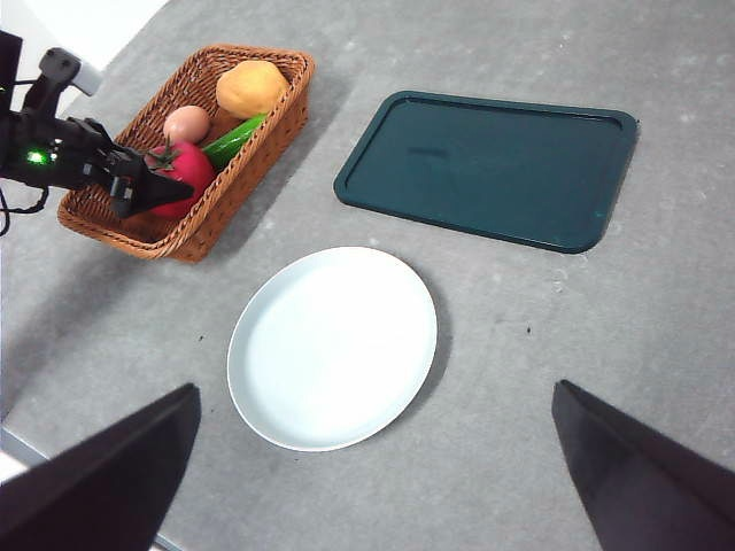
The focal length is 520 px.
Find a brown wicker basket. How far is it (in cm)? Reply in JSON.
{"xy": [198, 83], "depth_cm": 65.7}
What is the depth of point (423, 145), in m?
0.55
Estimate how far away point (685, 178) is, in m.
0.44
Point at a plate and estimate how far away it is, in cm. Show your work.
Pixel: (333, 344)
Opposite edges: (252, 428), (411, 269)
Span in the image = √((411 − 252)² + (428 − 269)²) = 225 px
Actual span ≈ 18.5 cm
Depth = focal length × actual span ÷ span in the image = 520 × 18.5 ÷ 225 = 42.8 cm
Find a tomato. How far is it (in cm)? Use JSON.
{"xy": [179, 161], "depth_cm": 53.2}
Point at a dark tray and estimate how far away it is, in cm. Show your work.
Pixel: (519, 172)
Opposite edges: (363, 134), (618, 187)
Span in the image = √((618 − 363)² + (187 − 134)²) = 260 px
Actual span ≈ 26.8 cm
Depth = focal length × actual span ÷ span in the image = 520 × 26.8 ÷ 260 = 53.6 cm
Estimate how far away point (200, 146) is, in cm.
63.7
